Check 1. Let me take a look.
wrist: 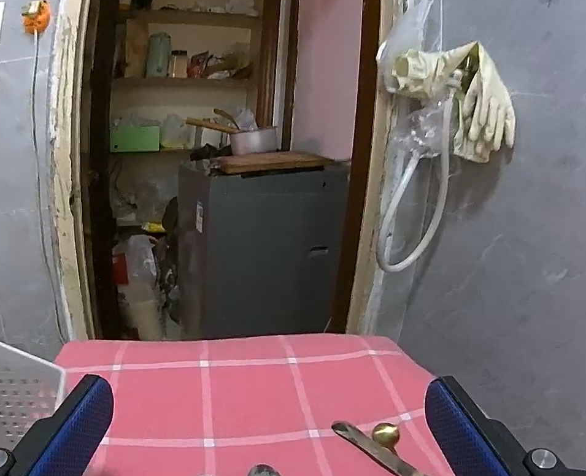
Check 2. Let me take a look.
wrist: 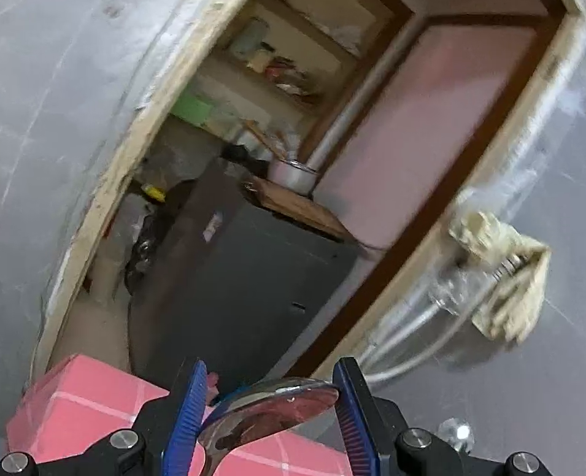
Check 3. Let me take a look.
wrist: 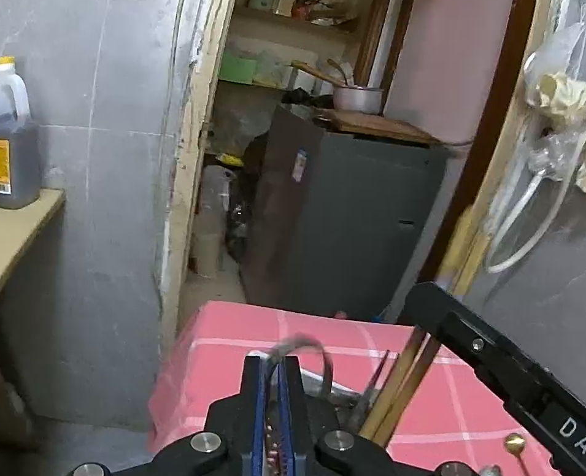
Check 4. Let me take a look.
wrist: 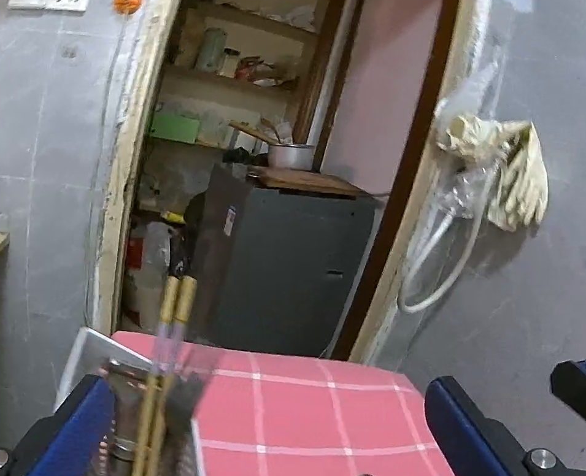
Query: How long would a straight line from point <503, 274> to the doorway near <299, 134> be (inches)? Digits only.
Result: 56.7
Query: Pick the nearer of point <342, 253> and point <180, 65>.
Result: point <342, 253>
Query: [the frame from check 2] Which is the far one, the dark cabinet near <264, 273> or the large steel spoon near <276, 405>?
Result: dark cabinet
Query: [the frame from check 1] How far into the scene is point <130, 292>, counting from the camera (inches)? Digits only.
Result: 62.4
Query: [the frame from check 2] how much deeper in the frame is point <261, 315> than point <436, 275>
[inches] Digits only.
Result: 17.9
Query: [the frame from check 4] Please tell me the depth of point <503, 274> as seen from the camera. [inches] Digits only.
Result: 31.4
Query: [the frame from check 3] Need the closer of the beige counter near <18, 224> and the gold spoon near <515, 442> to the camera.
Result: gold spoon
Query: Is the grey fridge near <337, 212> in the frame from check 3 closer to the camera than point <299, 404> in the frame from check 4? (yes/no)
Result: No.
